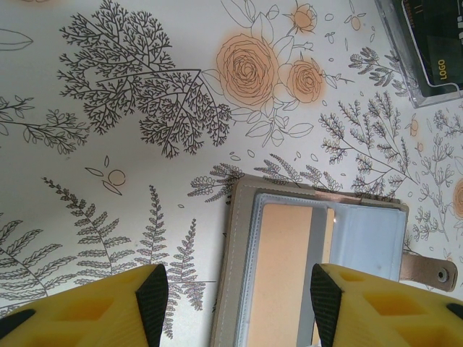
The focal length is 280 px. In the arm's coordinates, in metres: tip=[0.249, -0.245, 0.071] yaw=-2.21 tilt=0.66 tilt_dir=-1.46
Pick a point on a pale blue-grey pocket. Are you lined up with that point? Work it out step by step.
Pale blue-grey pocket: at (369, 238)
Where the gripper would land if lowered straight down: (183, 239)
Gap right in the picture ~ 0.130 m
Gap up in the picture ~ -0.014 m
Picture right, in the arm's axes = (cos(yaw), sin(yaw)) = (cos(-2.21), sin(-2.21)) = (-0.597, -0.803)
Picture up, in the arm's axes = (-sin(yaw), cos(yaw)) = (0.803, -0.597)
Move = gap right * picture right + gap up * picture up = 0.130 * (-0.597, -0.803) + (-0.014) * (0.803, -0.597) = (-0.089, -0.096) m
Goal = tip + move = (0.249, -0.245) + (-0.089, -0.096) = (0.160, -0.341) m
Distance to move = sqrt((-0.089)**2 + (-0.096)**2) = 0.131 m
Lined up (within 0.02 m)? 0.131 >= 0.02, so no
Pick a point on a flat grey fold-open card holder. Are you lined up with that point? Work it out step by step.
Flat grey fold-open card holder: at (233, 275)
Where the gripper would land if lowered straight down: (183, 239)
Gap right in the picture ~ 0.024 m
Gap up in the picture ~ -0.021 m
Picture right, in the arm's axes = (cos(yaw), sin(yaw)) = (cos(-2.21), sin(-2.21)) = (-0.597, -0.803)
Picture up, in the arm's axes = (-sin(yaw), cos(yaw)) = (0.803, -0.597)
Move = gap right * picture right + gap up * picture up = 0.024 * (-0.597, -0.803) + (-0.021) * (0.803, -0.597) = (-0.031, -0.007) m
Goal = tip + move = (0.249, -0.245) + (-0.031, -0.007) = (0.218, -0.252) m
Distance to move = sqrt((-0.031)**2 + (-0.007)**2) = 0.032 m
Lined up (within 0.02 m)? 0.032 >= 0.02, so no
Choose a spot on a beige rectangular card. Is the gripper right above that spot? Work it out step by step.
Beige rectangular card: at (286, 275)
Where the gripper would land if lowered straight down: (183, 239)
Gap right in the picture ~ 0.057 m
Gap up in the picture ~ -0.026 m
Picture right, in the arm's axes = (cos(yaw), sin(yaw)) = (cos(-2.21), sin(-2.21)) = (-0.597, -0.803)
Picture up, in the arm's axes = (-sin(yaw), cos(yaw)) = (0.803, -0.597)
Move = gap right * picture right + gap up * picture up = 0.057 * (-0.597, -0.803) + (-0.026) * (0.803, -0.597) = (-0.055, -0.030) m
Goal = tip + move = (0.249, -0.245) + (-0.055, -0.030) = (0.194, -0.275) m
Distance to move = sqrt((-0.055)**2 + (-0.030)**2) = 0.063 m
Lined up (within 0.02 m)? 0.063 >= 0.02, so no
